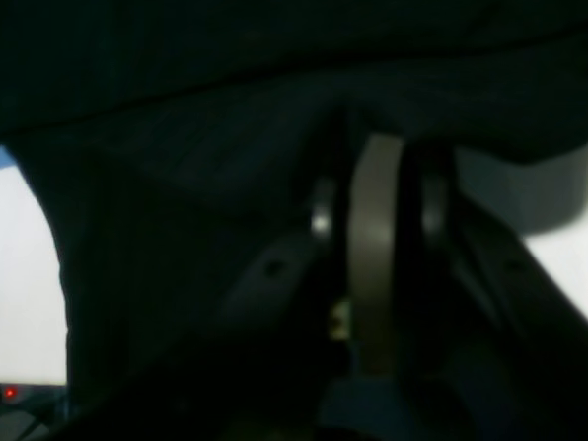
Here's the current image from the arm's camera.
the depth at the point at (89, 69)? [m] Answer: 0.220 metres
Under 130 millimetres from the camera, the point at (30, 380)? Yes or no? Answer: No
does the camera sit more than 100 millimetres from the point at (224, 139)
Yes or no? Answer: Yes
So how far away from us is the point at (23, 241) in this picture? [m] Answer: 0.268 metres
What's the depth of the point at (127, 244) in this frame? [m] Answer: 0.203 metres
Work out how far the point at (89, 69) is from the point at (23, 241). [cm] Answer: 9.2 centimetres
